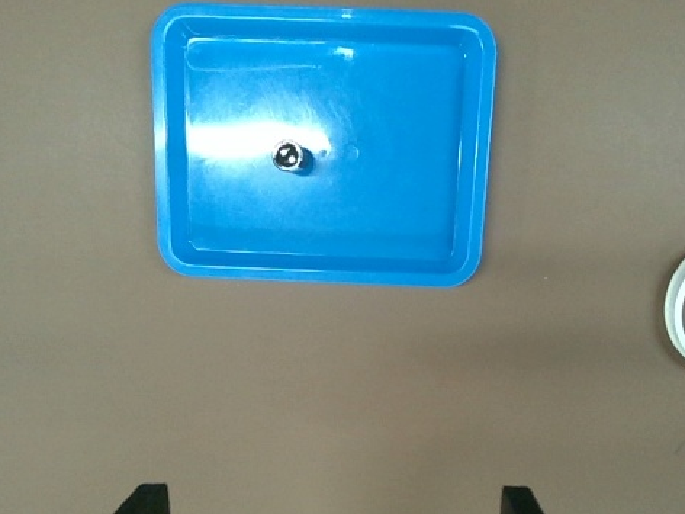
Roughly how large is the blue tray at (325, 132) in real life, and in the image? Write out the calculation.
True span ≈ 33.1 cm
Edges: (156, 137), (488, 150)
Apparent span = √((488 - 156)² + (150 - 137)²) = 332 px
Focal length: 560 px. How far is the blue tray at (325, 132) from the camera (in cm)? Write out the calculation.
Distance = focal length × true span / apparent span = 560 × 33.1 / 332 = 55.8 cm
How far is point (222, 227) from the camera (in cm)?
59.9
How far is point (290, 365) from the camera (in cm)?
63.1
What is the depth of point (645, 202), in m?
0.59
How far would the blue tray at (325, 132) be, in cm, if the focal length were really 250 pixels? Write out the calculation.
Distance = focal length × true span / apparent span = 250 × 33.1 / 332 = 24.9 cm
